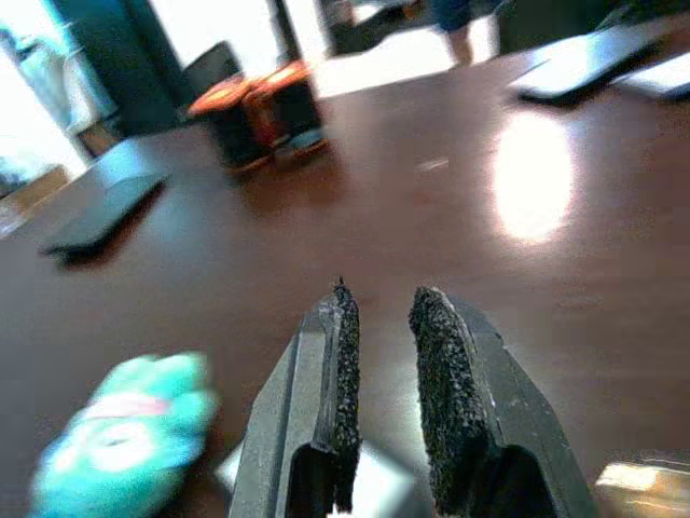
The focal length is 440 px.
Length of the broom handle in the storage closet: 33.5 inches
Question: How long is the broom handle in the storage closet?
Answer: The broom handle in the storage closet is 33.5 inches long.

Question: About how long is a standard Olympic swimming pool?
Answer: An Olympic swimming pool is 50 metres long.

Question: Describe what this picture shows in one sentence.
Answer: A gripper with two dark, rough-tipped fingers is over a shiny dark brown table holding a teal soft-looking toy, a flat dark object, and some orange and black items.

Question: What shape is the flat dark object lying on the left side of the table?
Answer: Roughly rectangular

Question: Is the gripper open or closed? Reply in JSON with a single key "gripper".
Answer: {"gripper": "open"}

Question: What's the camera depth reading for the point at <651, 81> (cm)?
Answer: 35.8

